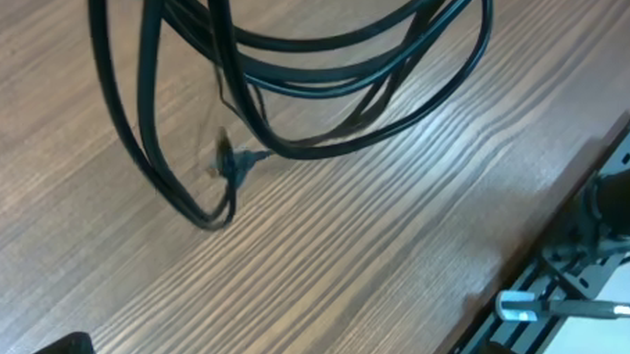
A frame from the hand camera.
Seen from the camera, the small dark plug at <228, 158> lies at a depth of 421 mm.
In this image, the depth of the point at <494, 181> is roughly 474 mm.
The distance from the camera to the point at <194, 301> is 376 mm.
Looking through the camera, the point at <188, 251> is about 387 mm away.
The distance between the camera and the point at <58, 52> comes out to 419 mm.
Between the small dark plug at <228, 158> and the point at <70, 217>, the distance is 147 mm.
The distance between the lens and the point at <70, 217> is 375 mm.
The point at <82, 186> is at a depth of 385 mm.
